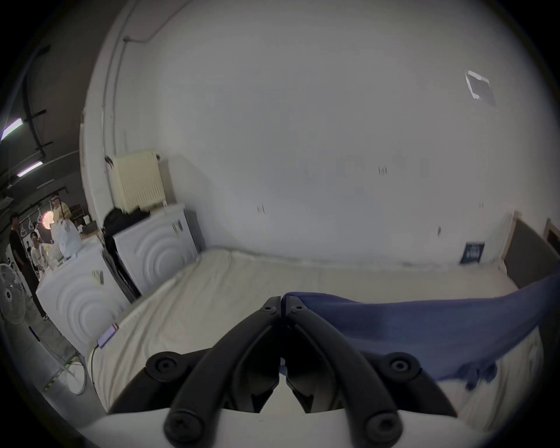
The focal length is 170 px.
**Question:** Which object, point (x=415, y=144) or point (x=418, y=205), has more distance to the camera?
[1] point (x=415, y=144) [2] point (x=418, y=205)
**Answer:** 2

**Question:** Estimate how far from the lens point (x=339, y=183) is.
[1] 0.701 m [2] 2.714 m [3] 1.379 m [4] 0.356 m
**Answer:** 1

**Question:** What's the depth of point (x=152, y=189) in this frame?
[1] 1.006 m [2] 0.250 m [3] 0.502 m [4] 0.125 m
**Answer:** 1

**Question:** Is it the case that point (x=320, y=238) lies farther from the camera than point (x=357, y=277)?
[1] Yes [2] No
**Answer:** 1

**Question:** Depth estimate for point (x=139, y=253), please.
[1] 0.177 m [2] 0.364 m [3] 0.750 m [4] 0.086 m
**Answer:** 3

